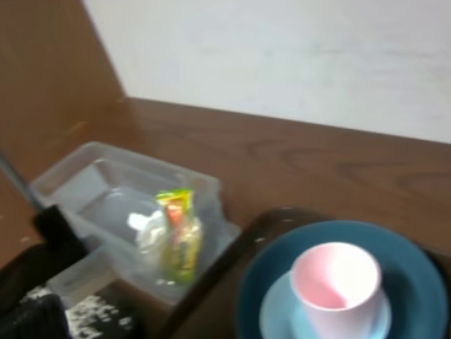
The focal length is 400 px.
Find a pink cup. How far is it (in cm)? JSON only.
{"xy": [336, 270], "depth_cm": 38.0}
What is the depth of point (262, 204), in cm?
59.9
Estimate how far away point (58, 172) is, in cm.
63.7
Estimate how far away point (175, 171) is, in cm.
54.5
